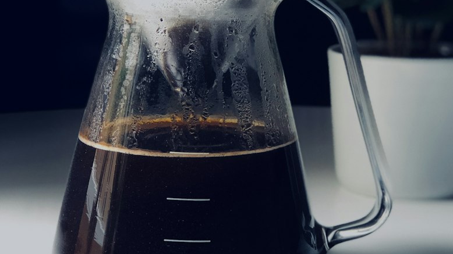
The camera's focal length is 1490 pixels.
How far into the scene is the white ceramic pot seen at (414, 120), counting from the camera?

33.5 inches.

How far into the scene is the glass pitcher seen at (197, 130), counting from the camera?

25.5 inches.

How far into the scene is the pitcher handle seen at (363, 118), counting from the camera?

27.4 inches.

How far into the scene is the surface at (62, 83), counting from the camera?

46.8 inches.

How far into the scene is the black coffee seen at (187, 224), counting from the camera?

25.0 inches.

